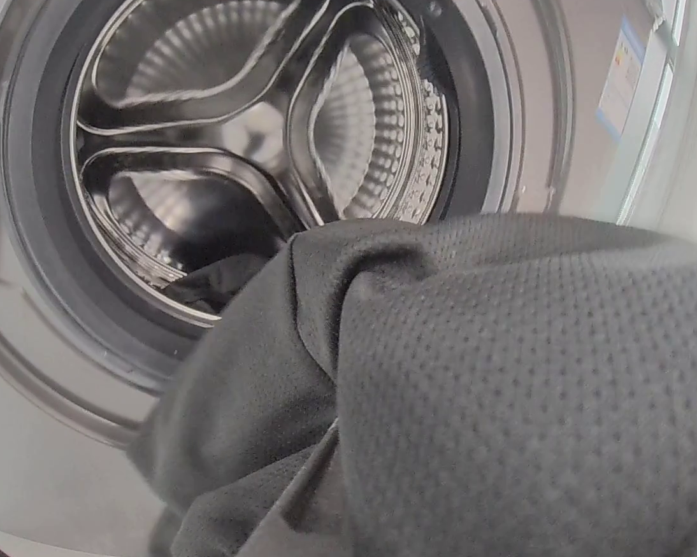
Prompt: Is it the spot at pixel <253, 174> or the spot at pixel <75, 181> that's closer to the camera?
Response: The spot at pixel <75, 181> is nearer.

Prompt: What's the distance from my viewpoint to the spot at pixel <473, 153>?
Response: It's roughly 23.0 cm from the lens.

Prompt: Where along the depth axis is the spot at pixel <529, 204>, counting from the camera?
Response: Roughly 25.0 cm.

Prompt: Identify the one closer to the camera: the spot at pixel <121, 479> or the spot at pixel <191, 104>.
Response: The spot at pixel <121, 479> is in front.

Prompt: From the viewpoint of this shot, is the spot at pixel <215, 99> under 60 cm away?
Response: yes

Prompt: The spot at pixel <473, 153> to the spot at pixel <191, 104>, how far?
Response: Just about 34.9 cm.

